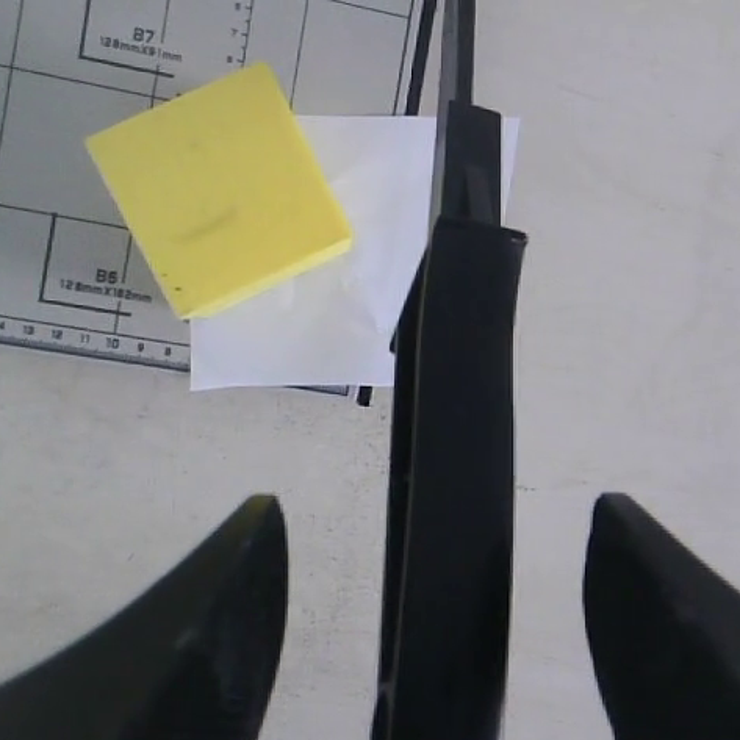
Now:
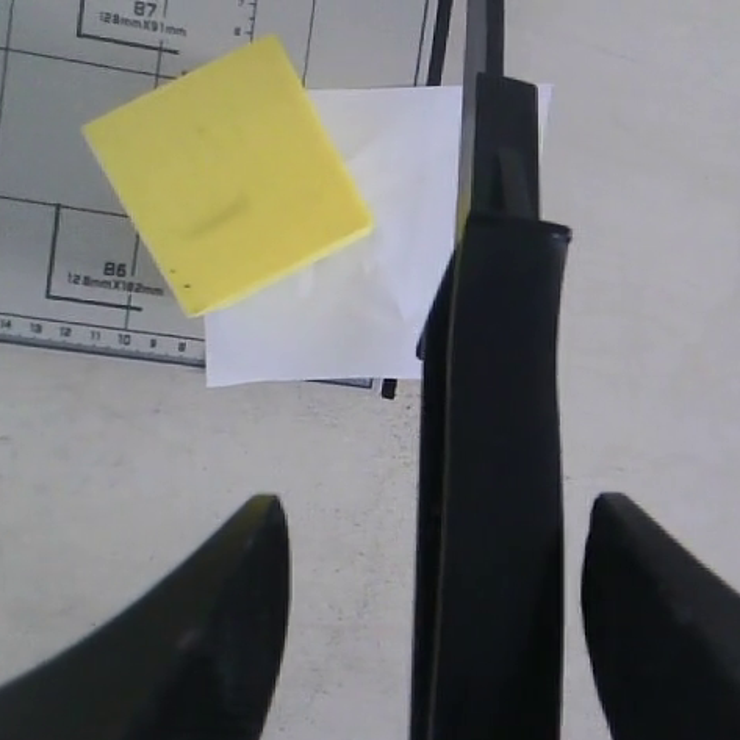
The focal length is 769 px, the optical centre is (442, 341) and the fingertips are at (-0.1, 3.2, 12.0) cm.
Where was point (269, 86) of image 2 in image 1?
[259, 109]
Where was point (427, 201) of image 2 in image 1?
[404, 221]
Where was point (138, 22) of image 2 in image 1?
[136, 47]
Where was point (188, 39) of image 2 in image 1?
[183, 65]
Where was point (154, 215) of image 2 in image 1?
[148, 221]
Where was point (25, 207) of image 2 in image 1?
[23, 215]
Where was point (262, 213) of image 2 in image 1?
[250, 224]
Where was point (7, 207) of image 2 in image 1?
[5, 215]
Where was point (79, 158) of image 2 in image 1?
[77, 170]
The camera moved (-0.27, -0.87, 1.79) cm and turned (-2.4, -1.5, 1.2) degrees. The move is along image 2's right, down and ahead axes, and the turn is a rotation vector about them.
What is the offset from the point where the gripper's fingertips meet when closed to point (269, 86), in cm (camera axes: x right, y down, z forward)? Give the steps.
In image 1: (259, 109)
Lens distortion: small
Corrected for the turn = (259, 109) rotated by (2.4, 1.5, -1.2) degrees = (273, 79)
Shift in y = 79 - 86 = -7 px, too small to triangulate
Depth ≈ 22.0 cm
Right of the camera = (x - centre x) · depth / focal length = (269 - 442) · 22.0 / 769 = -4.9 cm
Down from the camera = (y - centre y) · depth / focal length = (86 - 341) · 22.0 / 769 = -7.3 cm
From the fingertips = (right, down, depth) - fingertips = (-4.9, -7.3, 22.0) - (-0.1, 3.2, 12.0) = (-4.8, -10.5, 10.0) cm
Is that point where the fingertips would close? no
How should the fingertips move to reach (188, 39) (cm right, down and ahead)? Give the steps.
In image 1: (183, 65)
Lens distortion: small
Corrected for the turn = (183, 65) rotated by (2.4, 1.5, -1.2) degrees = (195, 36)
Shift in x = 195 - 188 = 7 px, too small to triangulate
Depth ≈ 27.4 cm
Right of the camera = (x - centre x) · depth / focal length = (188 - 442) · 27.4 / 769 = -9.1 cm
Down from the camera = (y - centre y) · depth / focal length = (39 - 341) · 27.4 / 769 = -10.8 cm
From the fingertips = (right, down, depth) - fingertips = (-9.1, -10.8, 27.4) - (-0.1, 3.2, 12.0) = (-9.0, -14.0, 15.4) cm
Is that point where the fingertips would close? no
